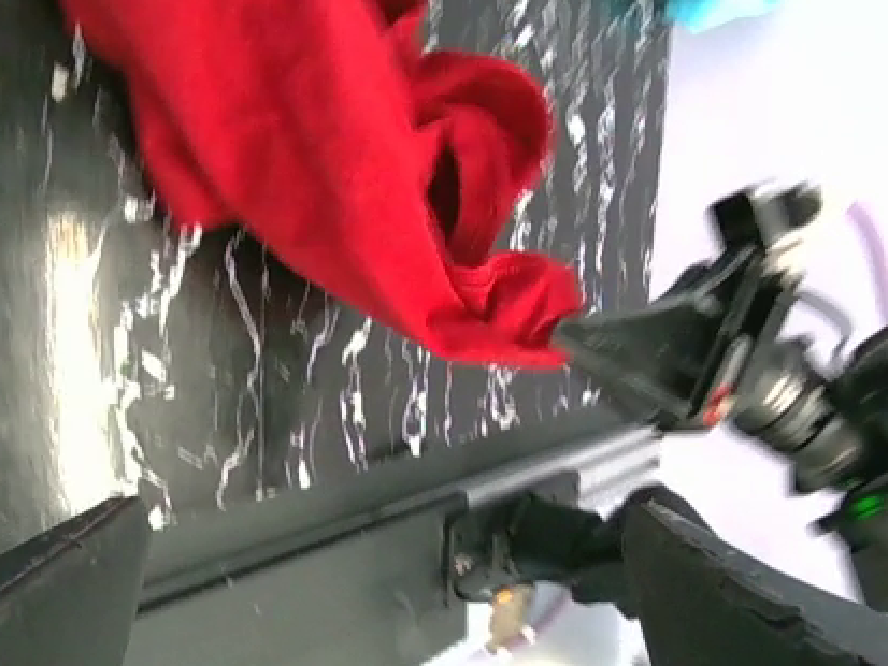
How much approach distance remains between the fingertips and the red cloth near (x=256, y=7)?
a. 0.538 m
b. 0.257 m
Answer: b
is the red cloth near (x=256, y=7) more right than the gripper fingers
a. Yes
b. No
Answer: b
